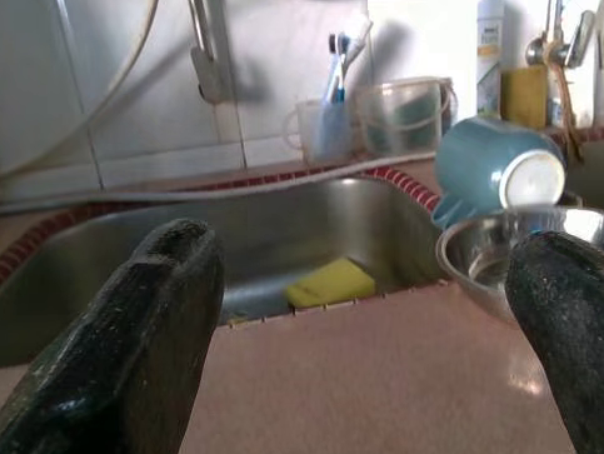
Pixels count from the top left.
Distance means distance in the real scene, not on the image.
Prompt: Tell me the distance between point (111,309) and point (479,71). A rough figure will do. Reply in plain English.
Response: About 62cm, straight-line.

Prompt: Who is nearer to the camera, point (105,64) or point (347,444)? Reply in plain English.
Response: Point (347,444), it seems.

Prompt: So how far away from us is point (111,309) in this picture? A rough figure will do. Reply in plain English.
Response: 7cm.

Prompt: Determine whether point (457,180) is positioned farther from the camera than point (479,71).
Response: no

Prompt: Where along the depth axis is point (300,45), counting from the camera? A rough figure will do. Reply in plain English.
Response: It's about 65cm away.

